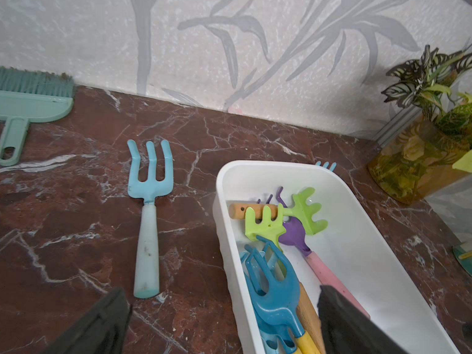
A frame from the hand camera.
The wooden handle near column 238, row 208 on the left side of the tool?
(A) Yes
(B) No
(B) No

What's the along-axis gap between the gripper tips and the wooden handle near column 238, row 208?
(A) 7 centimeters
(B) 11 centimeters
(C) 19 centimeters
(C) 19 centimeters

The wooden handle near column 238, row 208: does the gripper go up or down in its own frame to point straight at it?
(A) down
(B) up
(A) down

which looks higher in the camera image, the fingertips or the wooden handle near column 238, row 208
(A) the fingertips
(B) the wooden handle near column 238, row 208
(B) the wooden handle near column 238, row 208

